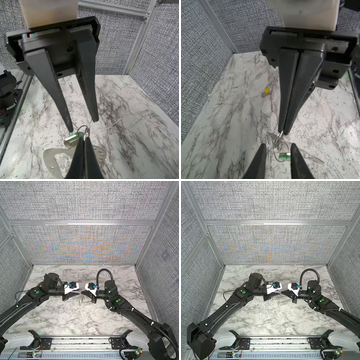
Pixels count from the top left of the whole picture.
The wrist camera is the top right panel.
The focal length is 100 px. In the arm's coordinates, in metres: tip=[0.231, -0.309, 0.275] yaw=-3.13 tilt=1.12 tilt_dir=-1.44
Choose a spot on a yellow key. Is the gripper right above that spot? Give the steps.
Yellow key: pixel (266, 91)
Going straight down, the gripper lands at: (297, 164)
Gap right in the picture ≈ -0.114 m
Gap up in the picture ≈ 0.274 m
Picture right, in the arm's axes = (cos(yaw), sin(yaw)) = (cos(-3.13), sin(-3.13)) = (-1.000, -0.012)
Picture up, in the arm's axes = (-sin(yaw), cos(yaw)) = (0.012, -1.000)
Move = gap right · picture right + gap up · picture up = -0.114 · (-1.000, -0.012) + 0.274 · (0.012, -1.000) = (0.117, -0.273) m
Goal = tip + move = (0.231, -0.309) + (0.117, -0.273) = (0.348, -0.582) m
Distance to move = √(0.117² + (-0.273)²) = 0.297 m
Lined up (within 0.02 m)? 0.297 ≥ 0.02, so no
